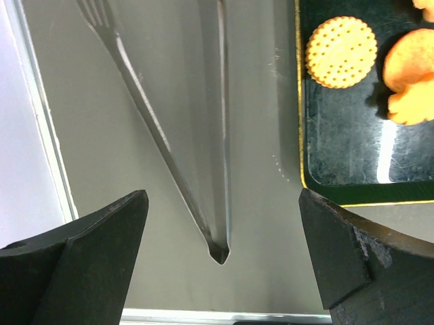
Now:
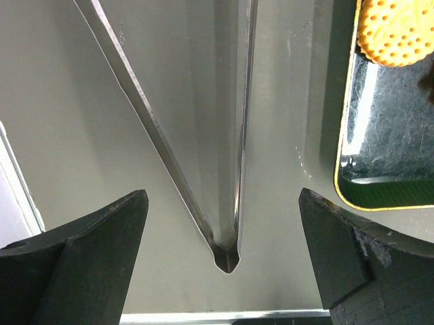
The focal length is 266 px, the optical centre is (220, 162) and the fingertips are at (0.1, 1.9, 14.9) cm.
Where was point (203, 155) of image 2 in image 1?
[199, 161]
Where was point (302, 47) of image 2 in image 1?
[268, 77]
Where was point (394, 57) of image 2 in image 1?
[336, 81]
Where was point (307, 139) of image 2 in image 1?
[281, 147]
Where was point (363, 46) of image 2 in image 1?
[312, 74]
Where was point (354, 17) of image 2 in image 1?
[296, 55]
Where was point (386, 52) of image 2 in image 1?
[329, 77]
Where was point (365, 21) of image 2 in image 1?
[309, 56]
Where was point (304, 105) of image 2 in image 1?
[275, 120]
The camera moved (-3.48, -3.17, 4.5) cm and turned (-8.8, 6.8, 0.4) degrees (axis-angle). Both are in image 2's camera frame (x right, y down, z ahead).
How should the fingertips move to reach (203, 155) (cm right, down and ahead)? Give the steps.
Same point in image 1: (199, 161)
Lens distortion: small
Corrected for the turn = (199, 161) rotated by (8.8, -6.8, -0.4) degrees = (166, 120)
Disparity in x = 166 - 203 = -37 px
Pixels from centre = 166 - 220 = -54 px
Depth = (focal length * move right - pixels from centre * move ahead) / disparity = (266 * (-3.48) - (-54) * 4.5) / (-37) = (-925.68 - (-243)) / (-37) = -682.68 / (-37) = 18.5 cm
Right of the camera = (x - centre x) * depth / focal length = (203 - 220) * 18.5 / 266 = -1.2 cm
Down from the camera = (y - centre y) * depth / focal length = (155 - 162) * 18.5 / 266 = -0.5 cm
Offset = (right, down, depth) - fingertips = (-1.2, -0.5, 18.5) - (0.1, 1.9, 14.9) = (-1.3, -2.4, 3.6) cm
Between the fingers? no
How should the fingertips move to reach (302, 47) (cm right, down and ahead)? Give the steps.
Same point in image 1: (268, 77)
Lens distortion: small
Corrected for the turn = (268, 77) rotated by (8.8, -6.8, -0.4) degrees = (237, 31)
Disparity in x = 237 - 302 = -65 px
Pixels from centre = 237 - 220 = 17 px
Depth = (focal length * move right - pixels from centre * move ahead) / disparity = (266 * (-3.48) - 17 * 4.5) / (-65) = (-925.68 - 76.5) / (-65) = -1002.18 / (-65) = 15.4 cm
Right of the camera ≈ 4.8 cm
Down from the camera ≈ -6.8 cm
Offset = (right, down, depth) - fingertips = (4.8, -6.8, 15.4) - (0.1, 1.9, 14.9) = (4.7, -8.7, 0.5) cm
Between the fingers? no
